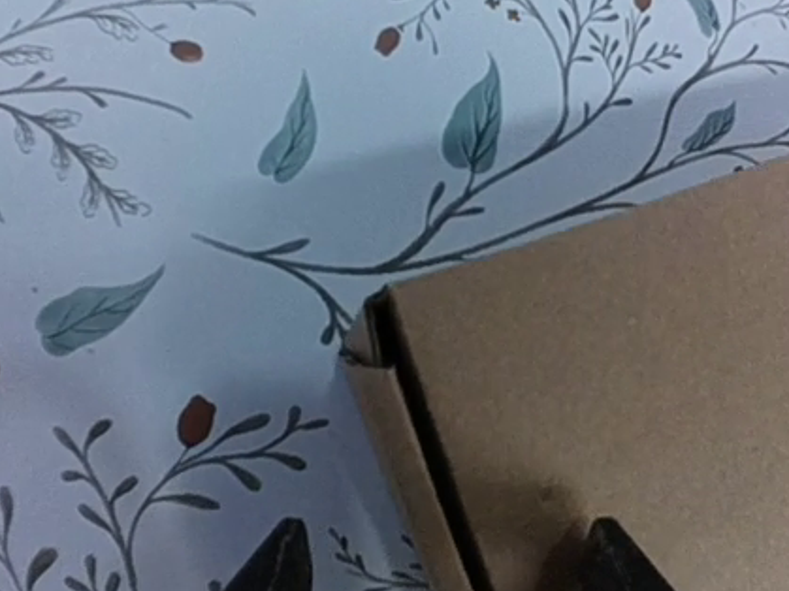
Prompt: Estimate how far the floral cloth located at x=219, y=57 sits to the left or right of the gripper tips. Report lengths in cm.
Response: left by 5

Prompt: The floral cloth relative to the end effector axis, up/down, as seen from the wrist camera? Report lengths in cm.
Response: up by 6

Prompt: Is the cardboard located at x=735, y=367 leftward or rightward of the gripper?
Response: right

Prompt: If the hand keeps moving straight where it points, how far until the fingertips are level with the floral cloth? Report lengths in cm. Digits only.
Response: 8

